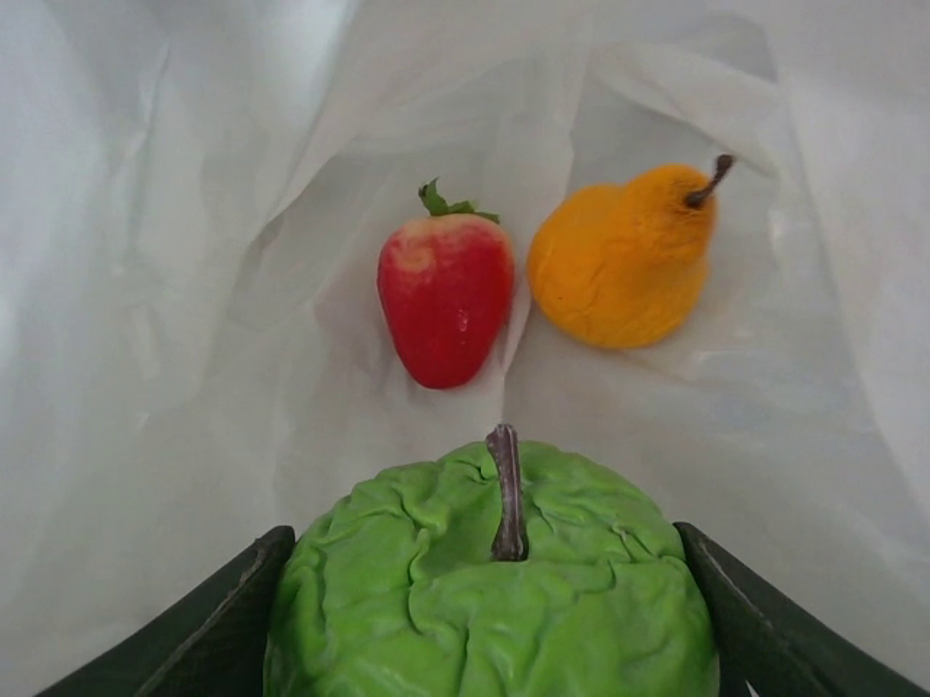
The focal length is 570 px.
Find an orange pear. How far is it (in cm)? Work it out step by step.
Pixel: (625, 262)
Edges: (531, 289), (709, 240)
Span in the image = √((709 − 531)² + (289 − 240)²) = 185 px
Physical span ≈ 6.9 cm
Distance = focal length × physical span ÷ span in the image = 570 × 6.9 ÷ 185 = 21.3 cm
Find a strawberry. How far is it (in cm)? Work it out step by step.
Pixel: (445, 298)
Edges: (401, 359), (488, 213)
Span in the image = √((488 − 401)² + (359 − 213)²) = 170 px
Physical span ≈ 7.3 cm
Distance = focal length × physical span ÷ span in the image = 570 × 7.3 ÷ 170 = 24.5 cm
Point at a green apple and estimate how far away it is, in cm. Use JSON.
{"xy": [494, 581], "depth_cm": 7.4}
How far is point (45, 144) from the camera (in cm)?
38.5
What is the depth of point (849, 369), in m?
0.228
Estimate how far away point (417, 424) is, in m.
0.238
